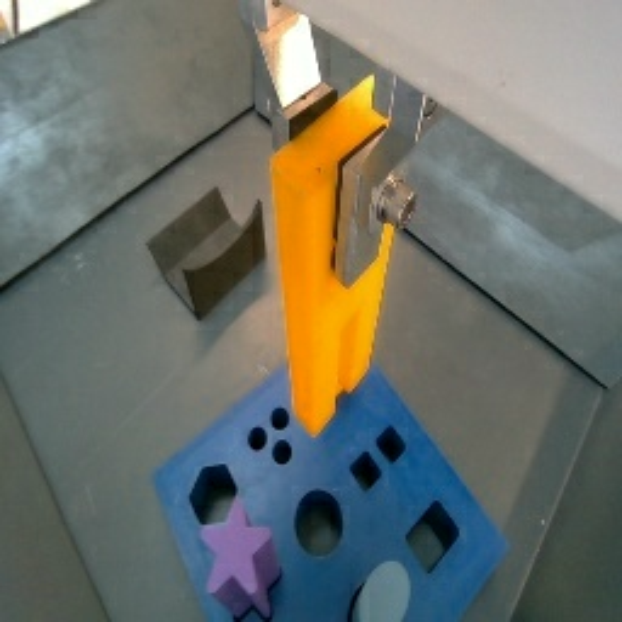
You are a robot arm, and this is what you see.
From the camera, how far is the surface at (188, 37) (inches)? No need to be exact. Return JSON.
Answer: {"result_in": 25}
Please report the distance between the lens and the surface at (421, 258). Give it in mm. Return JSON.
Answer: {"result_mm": 537}
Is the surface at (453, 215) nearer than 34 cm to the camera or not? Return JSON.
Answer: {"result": false}
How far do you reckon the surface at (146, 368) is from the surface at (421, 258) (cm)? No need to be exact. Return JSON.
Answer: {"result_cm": 38}
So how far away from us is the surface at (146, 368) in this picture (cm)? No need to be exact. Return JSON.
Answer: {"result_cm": 46}
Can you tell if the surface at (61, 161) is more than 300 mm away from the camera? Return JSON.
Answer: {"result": true}
